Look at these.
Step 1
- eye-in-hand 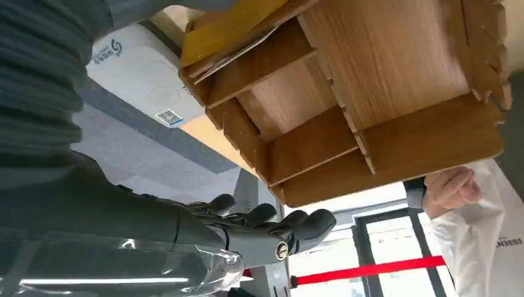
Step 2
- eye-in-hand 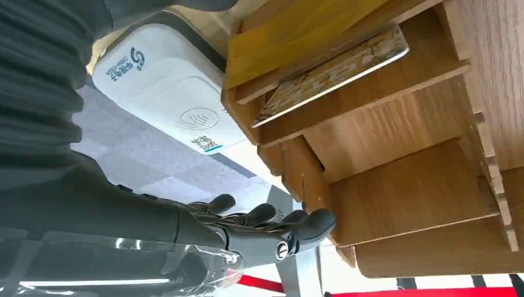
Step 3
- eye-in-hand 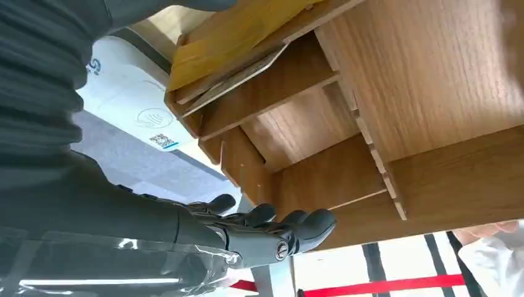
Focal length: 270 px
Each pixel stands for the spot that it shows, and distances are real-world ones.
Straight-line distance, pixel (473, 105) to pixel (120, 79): 10.0 in.
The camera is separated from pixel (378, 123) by 8.0 in.
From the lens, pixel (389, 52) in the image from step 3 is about 6.7 in away.
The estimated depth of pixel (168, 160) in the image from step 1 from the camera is 78.0 in.
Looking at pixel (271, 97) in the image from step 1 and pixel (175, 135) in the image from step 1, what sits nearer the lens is pixel (271, 97) in the image from step 1.
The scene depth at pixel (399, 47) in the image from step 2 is 2.9 in.
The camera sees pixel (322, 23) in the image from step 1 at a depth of 8.3 in.
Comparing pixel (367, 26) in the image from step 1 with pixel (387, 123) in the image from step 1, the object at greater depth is pixel (387, 123) in the image from step 1.
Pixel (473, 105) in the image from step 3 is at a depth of 7.2 in.
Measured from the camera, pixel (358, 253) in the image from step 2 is 8.3 in away.
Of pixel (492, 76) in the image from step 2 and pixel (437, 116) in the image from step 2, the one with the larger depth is pixel (437, 116) in the image from step 2.
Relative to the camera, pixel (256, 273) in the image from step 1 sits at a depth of 48.5 in.
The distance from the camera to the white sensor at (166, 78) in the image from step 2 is 7.0 in.
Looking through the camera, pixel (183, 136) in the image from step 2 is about 9.3 in away.
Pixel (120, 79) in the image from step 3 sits 8.0 in from the camera.
